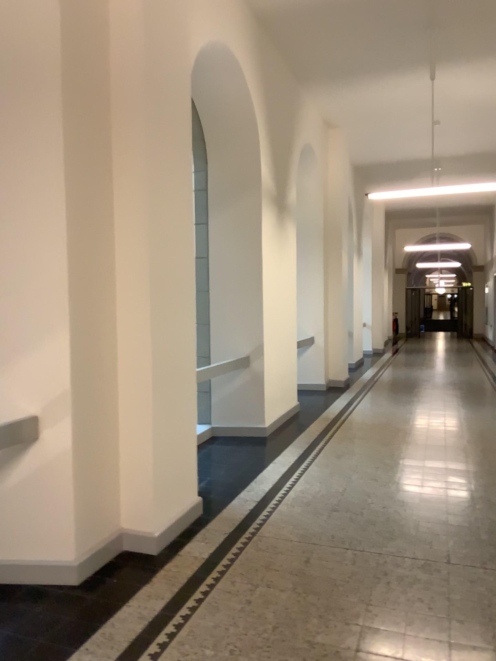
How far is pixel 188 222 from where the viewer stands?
3891 mm

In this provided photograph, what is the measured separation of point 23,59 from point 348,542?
11.3ft

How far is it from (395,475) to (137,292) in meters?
2.88

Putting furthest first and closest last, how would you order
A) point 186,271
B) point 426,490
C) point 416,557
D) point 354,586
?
point 426,490
point 186,271
point 416,557
point 354,586

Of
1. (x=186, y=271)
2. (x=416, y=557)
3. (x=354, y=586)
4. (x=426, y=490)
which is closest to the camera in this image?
(x=354, y=586)

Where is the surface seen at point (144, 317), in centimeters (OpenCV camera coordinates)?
(-65, -7, 340)

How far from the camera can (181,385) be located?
3.77 meters

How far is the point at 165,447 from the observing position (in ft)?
11.6

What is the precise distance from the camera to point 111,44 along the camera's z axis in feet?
10.9

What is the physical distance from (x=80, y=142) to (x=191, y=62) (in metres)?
1.30

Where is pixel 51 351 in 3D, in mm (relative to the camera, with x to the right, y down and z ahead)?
(-1104, 126, 3072)

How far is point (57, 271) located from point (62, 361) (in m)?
0.50

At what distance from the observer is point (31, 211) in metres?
3.03

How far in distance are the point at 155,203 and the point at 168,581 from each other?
7.26ft

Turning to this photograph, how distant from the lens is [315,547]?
349cm

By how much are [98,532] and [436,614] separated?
1946 mm

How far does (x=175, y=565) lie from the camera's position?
3.26 meters

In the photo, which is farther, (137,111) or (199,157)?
(199,157)

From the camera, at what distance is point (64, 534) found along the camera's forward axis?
10.2 feet

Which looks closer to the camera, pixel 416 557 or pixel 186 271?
pixel 416 557

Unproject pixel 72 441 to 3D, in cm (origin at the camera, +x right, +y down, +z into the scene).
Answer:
(-99, 63, 307)

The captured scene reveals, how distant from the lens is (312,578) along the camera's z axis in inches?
122

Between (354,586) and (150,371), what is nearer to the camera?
(354,586)
